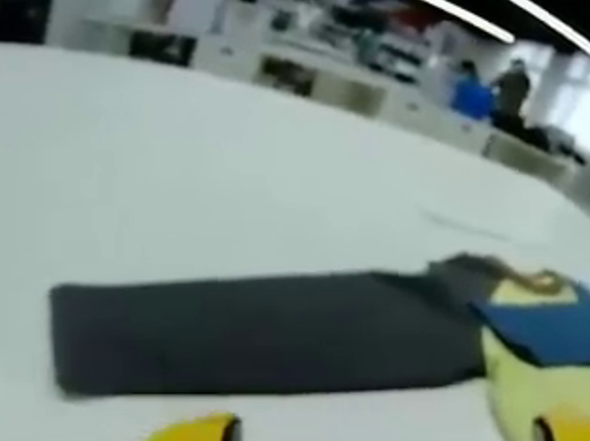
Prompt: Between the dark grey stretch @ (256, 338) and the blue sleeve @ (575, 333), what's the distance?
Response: 33.8 cm

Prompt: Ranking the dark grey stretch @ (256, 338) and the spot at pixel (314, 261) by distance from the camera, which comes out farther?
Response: the spot at pixel (314, 261)

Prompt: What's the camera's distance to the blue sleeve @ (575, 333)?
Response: 33.9 cm

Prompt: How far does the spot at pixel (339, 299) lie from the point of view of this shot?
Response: 31.2 cm

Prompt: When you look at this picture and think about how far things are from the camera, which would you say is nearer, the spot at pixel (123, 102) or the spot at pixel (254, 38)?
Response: the spot at pixel (123, 102)

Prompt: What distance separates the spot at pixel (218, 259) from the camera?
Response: 31.9 cm

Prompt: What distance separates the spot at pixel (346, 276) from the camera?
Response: 34.4 cm

